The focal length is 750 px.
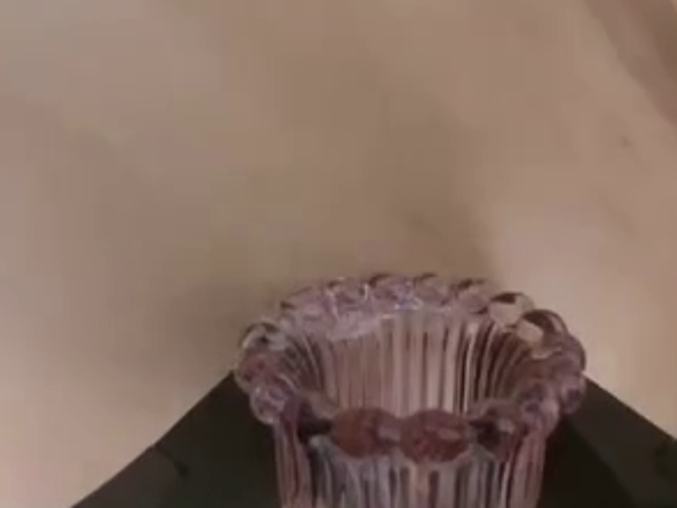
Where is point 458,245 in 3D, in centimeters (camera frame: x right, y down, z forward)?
(1.6, -0.1, 10.2)

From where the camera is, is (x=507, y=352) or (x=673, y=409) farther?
(x=673, y=409)

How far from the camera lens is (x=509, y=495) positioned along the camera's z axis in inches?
3.38

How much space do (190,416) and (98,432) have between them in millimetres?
35

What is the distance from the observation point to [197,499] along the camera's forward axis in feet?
0.204

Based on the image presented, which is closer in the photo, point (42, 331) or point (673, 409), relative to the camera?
point (42, 331)

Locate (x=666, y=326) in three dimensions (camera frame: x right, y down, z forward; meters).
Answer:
(0.050, 0.011, 0.115)

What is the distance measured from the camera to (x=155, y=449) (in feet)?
0.235

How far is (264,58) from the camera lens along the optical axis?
86 mm

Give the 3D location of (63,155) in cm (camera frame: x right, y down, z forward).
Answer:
(-3.2, -1.2, 8.7)

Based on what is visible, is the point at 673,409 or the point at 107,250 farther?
the point at 673,409

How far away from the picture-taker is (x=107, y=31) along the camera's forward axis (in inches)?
3.19

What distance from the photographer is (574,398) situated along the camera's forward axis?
86 millimetres

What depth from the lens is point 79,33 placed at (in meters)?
0.081

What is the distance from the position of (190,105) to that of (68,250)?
25mm

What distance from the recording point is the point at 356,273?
10.2 centimetres

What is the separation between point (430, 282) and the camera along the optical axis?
0.100m

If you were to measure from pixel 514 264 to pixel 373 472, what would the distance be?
38 mm

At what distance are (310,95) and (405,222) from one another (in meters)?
0.022

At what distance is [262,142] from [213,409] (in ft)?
0.106

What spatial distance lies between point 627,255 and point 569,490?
4.2 cm
